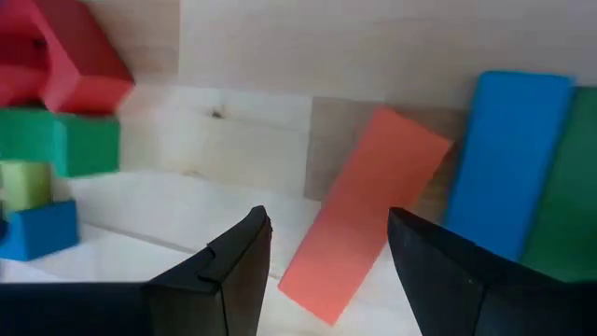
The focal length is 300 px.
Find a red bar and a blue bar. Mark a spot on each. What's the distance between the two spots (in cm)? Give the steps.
Red bar: pixel (359, 224), depth ≈ 12.0 cm
Blue bar: pixel (506, 159), depth ≈ 10.0 cm
Offset in the image plane ≈ 5.2 cm
Depth offset = 12.0 - 10.0 = 2.0 cm
Distance = sqrt(offset in the image plane^2 + depth offset^2) = sqrt(5.2^2 + 2.0^2) = 5.6 cm
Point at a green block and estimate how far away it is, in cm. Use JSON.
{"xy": [569, 215], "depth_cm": 9.7}
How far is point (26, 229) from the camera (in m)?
0.169
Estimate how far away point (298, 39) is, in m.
0.132
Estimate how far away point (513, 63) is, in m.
0.108
